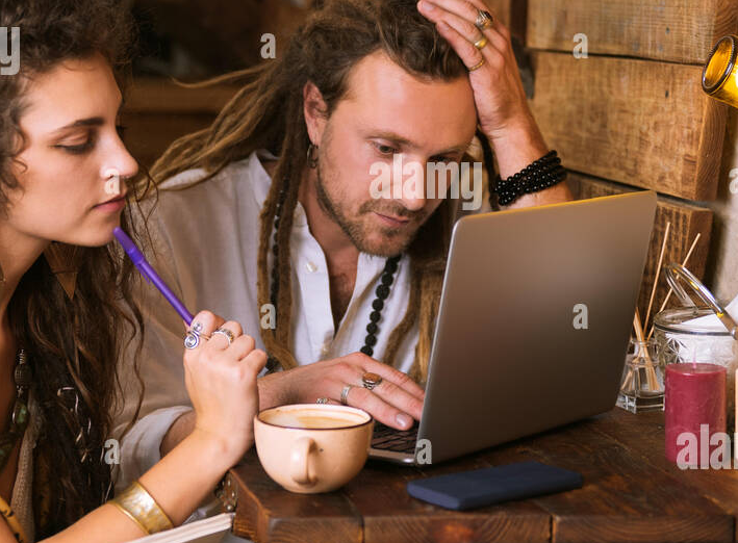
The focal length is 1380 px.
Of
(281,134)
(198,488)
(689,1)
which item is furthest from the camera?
(281,134)

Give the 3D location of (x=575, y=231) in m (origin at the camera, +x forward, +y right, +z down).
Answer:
(1.53, 0.23, -0.04)

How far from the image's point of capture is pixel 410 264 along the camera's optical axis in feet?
6.99

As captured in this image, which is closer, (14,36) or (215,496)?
(14,36)

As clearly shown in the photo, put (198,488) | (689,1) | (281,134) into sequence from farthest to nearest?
1. (281,134)
2. (689,1)
3. (198,488)

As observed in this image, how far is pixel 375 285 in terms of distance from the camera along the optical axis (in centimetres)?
211

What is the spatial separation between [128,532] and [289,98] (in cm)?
89

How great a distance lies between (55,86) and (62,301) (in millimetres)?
334

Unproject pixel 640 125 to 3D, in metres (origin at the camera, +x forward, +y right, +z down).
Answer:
(2.03, 0.40, -0.22)

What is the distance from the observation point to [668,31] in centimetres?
193

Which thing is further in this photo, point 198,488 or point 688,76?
point 688,76

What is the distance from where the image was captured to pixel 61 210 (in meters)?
1.55

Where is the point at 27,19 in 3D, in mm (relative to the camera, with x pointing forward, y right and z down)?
(1549, -382, -283)

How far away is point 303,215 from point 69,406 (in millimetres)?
510

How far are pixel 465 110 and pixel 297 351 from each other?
1.47 feet

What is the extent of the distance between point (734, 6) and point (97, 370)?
3.16 ft

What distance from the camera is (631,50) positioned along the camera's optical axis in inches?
80.9

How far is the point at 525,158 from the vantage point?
6.66 feet

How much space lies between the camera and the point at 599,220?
156 cm

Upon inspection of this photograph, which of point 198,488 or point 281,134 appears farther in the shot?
point 281,134

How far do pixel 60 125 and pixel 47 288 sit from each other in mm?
301

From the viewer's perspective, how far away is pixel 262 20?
4539 mm

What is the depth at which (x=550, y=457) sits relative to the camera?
60.7 inches
